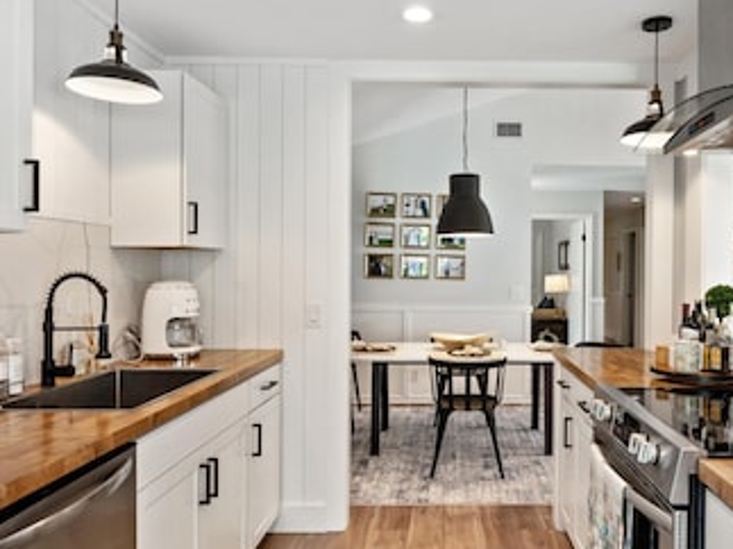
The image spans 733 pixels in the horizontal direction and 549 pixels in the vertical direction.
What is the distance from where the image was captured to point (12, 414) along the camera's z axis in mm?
1920

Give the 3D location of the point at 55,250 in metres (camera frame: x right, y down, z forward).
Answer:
(-1.21, -0.10, 2.63)

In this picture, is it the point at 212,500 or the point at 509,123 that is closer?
the point at 212,500

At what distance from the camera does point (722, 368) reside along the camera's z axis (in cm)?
221

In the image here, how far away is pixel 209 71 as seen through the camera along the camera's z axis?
3.34m

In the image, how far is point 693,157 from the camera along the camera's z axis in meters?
2.87

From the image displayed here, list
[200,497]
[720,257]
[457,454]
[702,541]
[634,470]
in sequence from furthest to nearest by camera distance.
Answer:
[457,454] > [720,257] > [200,497] > [634,470] > [702,541]

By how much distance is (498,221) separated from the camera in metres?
6.37

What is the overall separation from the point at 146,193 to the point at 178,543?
1.55m

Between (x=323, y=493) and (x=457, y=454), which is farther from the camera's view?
(x=457, y=454)

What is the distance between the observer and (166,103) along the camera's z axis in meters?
2.91

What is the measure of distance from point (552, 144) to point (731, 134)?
458 centimetres

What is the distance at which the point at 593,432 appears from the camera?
209 centimetres

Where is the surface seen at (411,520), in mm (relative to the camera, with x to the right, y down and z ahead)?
(273, 1355, 3313)

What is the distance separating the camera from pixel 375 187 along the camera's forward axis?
6.59 metres

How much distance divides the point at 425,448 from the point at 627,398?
3.07 meters

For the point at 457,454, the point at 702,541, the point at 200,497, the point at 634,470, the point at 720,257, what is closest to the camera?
the point at 702,541

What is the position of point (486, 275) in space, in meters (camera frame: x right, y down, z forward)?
(1.35, 0.01, 6.44)

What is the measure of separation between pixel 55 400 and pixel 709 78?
2.45 m

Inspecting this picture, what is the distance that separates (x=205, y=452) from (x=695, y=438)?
5.42 ft

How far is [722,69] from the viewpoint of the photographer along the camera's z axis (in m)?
1.70

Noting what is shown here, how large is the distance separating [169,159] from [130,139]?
0.19m

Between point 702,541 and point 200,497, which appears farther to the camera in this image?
point 200,497
